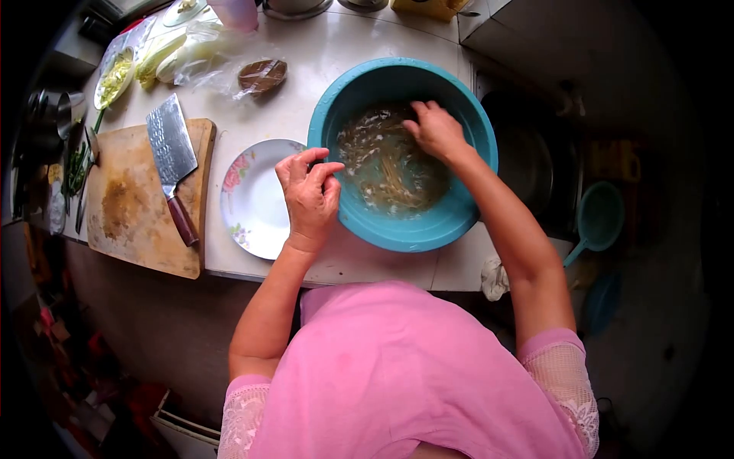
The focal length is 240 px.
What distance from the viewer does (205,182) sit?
14.49 inches

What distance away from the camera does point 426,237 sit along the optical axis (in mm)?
342

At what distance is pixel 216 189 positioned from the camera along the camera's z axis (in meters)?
0.383

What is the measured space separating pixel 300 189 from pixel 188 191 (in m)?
0.273

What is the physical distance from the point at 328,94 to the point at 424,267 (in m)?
0.377

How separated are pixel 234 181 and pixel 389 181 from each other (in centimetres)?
27.3

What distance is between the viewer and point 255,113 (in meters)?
0.365

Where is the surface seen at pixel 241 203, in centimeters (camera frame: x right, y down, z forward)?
(-21.4, -6.4, 37.9)

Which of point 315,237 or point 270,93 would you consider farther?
point 270,93

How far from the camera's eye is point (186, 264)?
38.0cm

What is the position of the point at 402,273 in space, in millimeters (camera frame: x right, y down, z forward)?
(87, 73, 492)

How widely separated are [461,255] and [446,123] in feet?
0.965

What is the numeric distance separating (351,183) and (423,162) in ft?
0.462

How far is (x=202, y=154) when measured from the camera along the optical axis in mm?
340

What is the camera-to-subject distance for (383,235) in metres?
0.324

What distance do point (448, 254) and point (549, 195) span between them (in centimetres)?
52.1

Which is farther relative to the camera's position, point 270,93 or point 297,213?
point 270,93

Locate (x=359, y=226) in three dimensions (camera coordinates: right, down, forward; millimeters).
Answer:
(-2, -17, 316)

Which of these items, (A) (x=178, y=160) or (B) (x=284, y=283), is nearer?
(B) (x=284, y=283)

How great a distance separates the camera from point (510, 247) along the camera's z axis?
249 millimetres

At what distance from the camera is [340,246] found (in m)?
0.442
